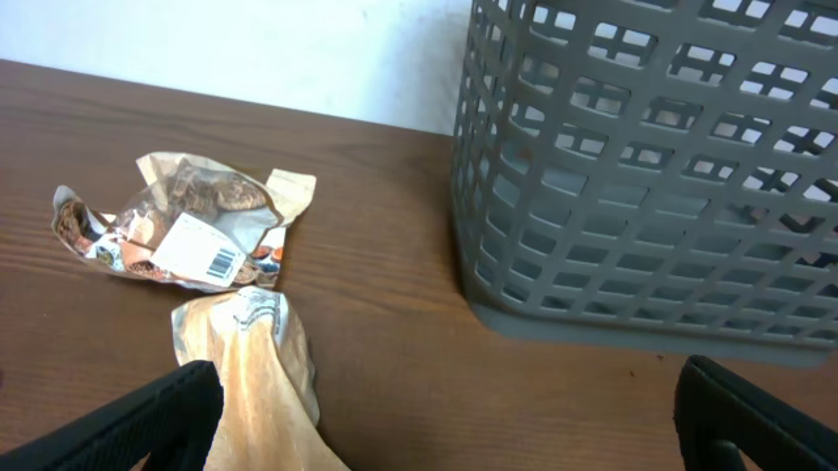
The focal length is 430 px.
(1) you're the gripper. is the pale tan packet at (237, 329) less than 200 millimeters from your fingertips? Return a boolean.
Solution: true
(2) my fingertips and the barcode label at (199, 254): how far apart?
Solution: 230 millimeters away.
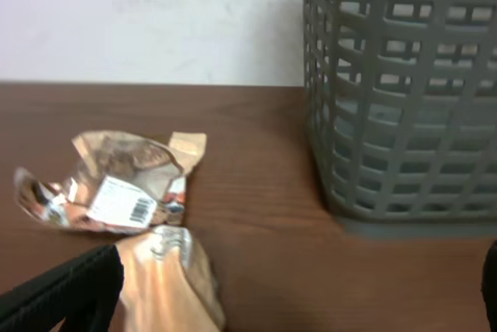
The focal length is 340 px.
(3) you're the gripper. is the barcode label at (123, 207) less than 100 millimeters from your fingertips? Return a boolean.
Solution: false
